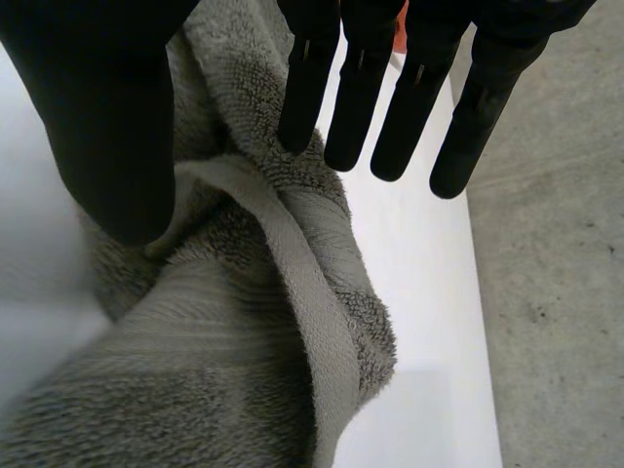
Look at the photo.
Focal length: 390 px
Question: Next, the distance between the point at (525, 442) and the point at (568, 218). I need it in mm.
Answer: Roughly 303 millimetres in a straight line.

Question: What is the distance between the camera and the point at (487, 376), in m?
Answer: 0.528 metres from the camera.

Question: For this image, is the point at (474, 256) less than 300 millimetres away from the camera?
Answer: no

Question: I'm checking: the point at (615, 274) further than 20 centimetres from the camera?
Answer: yes

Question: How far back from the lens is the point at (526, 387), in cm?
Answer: Looks like 50.8 centimetres.

